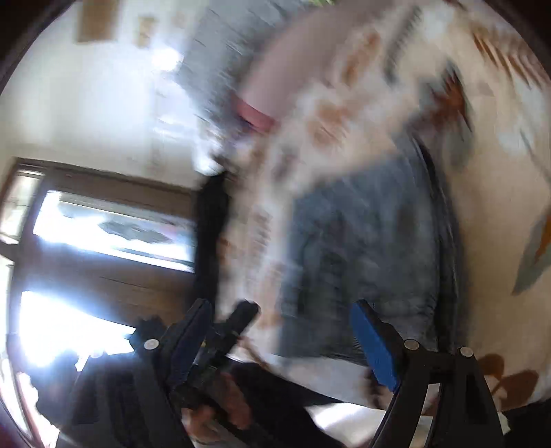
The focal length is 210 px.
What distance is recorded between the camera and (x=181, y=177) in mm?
1324

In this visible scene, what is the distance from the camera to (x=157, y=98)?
75.1cm

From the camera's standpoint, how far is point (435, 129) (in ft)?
0.506

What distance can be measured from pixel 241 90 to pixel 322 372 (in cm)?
77.0

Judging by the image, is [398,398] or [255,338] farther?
[255,338]

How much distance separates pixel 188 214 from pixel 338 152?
1281mm

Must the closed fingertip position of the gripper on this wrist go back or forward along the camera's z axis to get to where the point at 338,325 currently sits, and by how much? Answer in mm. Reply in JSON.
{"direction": "forward", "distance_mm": 93}

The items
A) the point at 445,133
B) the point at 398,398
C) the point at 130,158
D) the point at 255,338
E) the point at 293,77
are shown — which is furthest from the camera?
the point at 130,158

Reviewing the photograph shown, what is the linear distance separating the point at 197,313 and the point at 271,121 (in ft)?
2.334

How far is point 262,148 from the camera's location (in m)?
0.681

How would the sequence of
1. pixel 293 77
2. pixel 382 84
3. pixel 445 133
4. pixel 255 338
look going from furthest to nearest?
pixel 293 77
pixel 255 338
pixel 382 84
pixel 445 133

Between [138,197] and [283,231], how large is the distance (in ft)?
4.157

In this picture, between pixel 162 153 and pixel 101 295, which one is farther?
pixel 162 153

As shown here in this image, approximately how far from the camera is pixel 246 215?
24.27 inches

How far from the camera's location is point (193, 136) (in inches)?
41.05

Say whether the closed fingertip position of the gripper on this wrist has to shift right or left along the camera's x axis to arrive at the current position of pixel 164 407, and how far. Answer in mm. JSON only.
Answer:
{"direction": "left", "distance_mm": 34}

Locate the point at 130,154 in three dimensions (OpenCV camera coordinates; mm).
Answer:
(-1002, -593, 1076)

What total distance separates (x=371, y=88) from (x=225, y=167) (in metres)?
0.759

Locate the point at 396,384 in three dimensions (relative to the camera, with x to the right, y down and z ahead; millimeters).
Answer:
(43, 51, 55)

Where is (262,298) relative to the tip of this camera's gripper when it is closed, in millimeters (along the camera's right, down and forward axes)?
(-34, 80, 296)

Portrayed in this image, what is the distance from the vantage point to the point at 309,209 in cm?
30.9

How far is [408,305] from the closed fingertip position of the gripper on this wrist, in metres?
0.117

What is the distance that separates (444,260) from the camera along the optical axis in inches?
5.27

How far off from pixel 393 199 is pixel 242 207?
0.494 meters

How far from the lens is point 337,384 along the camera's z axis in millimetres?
209

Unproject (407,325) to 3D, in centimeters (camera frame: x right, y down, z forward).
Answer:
(11.3, 7.3, 15.1)

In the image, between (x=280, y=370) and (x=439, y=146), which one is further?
(x=280, y=370)
